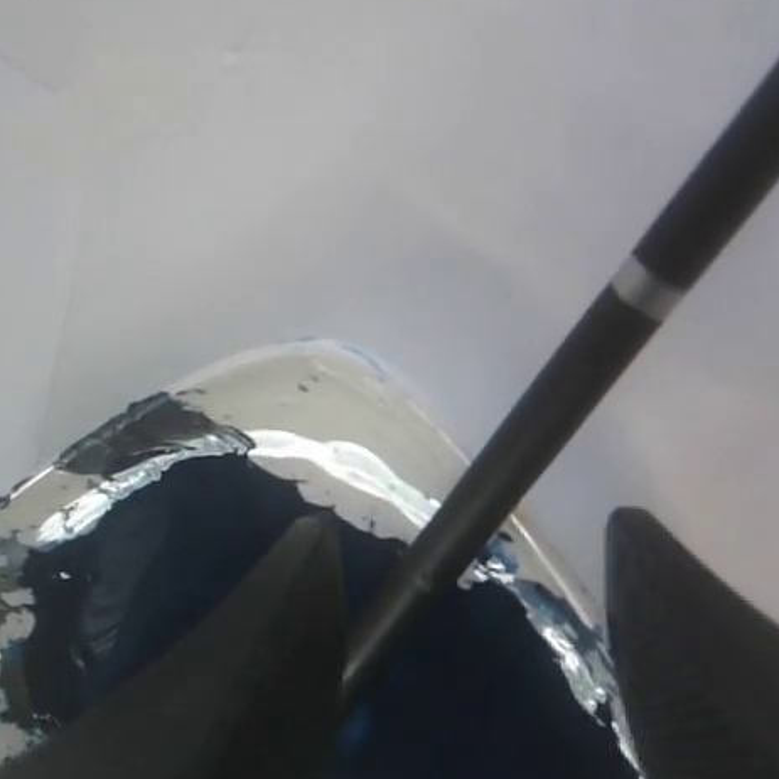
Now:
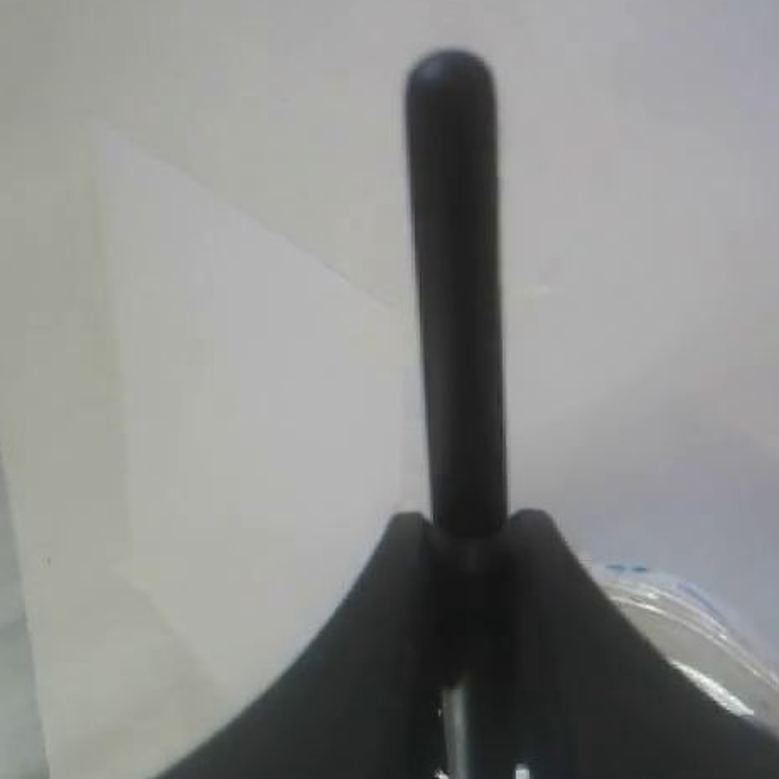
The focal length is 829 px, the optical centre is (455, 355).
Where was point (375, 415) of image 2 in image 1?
[42, 215]
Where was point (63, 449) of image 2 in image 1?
out of view
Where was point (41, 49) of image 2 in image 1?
out of view
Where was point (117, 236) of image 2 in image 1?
out of view
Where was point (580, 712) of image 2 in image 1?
on the gripper
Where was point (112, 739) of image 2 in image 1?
out of view
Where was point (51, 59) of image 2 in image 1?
out of view
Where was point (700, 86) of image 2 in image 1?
out of view
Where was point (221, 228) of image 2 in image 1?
out of view
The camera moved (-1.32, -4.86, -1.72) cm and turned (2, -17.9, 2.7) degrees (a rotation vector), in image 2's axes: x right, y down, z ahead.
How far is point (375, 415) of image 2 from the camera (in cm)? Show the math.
Match in image 1: (42, 215)
Lens distortion: small
Without the rotation = (42, 215) rotated by (-2, 17.9, -2.7) degrees = (326, 269)
Parallax in y = 269 - 415 = -146 px
Pixels from centre = 269 - 355 = -86 px
Depth = (focal length * move down - pixels from centre * move ahead) / parallax = (829 * (-4.86) - (-86) * (-1.72)) / (-146) = (-4028.94 - 147.92) / (-146) = -4176.86 / (-146) = 28.6 cm
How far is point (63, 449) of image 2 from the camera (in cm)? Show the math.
Match in image 1: out of view, so can't triangulate
Estimated depth: about 57.1 cm
